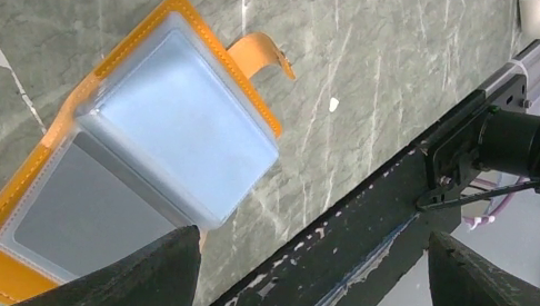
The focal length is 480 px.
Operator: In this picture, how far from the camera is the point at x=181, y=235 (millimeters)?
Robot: 136
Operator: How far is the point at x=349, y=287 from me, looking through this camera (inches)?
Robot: 15.1
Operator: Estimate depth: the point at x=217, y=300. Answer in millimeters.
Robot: 306
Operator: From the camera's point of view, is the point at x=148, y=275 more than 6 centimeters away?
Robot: Yes.
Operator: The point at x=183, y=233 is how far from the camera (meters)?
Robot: 0.140
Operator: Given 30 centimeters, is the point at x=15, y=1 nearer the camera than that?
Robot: Yes.
